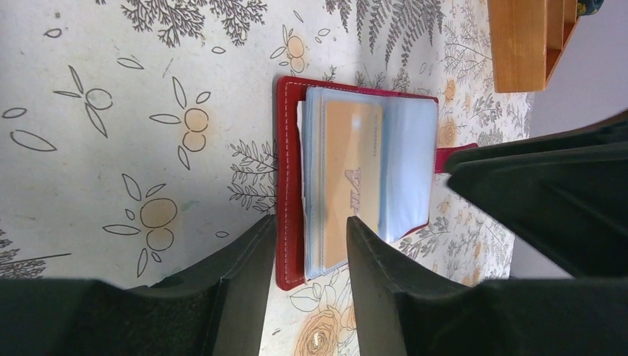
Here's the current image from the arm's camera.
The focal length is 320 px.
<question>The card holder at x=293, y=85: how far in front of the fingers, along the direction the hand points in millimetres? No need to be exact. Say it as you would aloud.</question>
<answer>Forty-six millimetres</answer>
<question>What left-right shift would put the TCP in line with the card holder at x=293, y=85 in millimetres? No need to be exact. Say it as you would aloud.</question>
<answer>Left by eight millimetres</answer>
